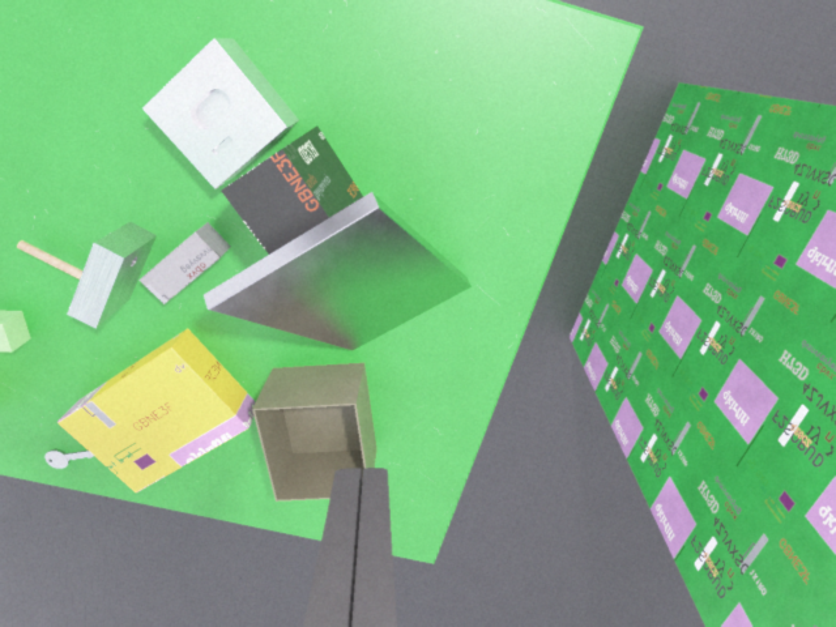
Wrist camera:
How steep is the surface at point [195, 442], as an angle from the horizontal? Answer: 0°
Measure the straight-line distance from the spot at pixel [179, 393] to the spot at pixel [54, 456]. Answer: 7.7 inches
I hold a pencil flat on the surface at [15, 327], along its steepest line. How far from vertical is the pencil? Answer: 0°
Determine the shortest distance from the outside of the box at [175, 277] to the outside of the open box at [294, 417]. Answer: 4.3 inches
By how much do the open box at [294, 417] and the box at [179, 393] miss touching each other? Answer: 0.8 inches
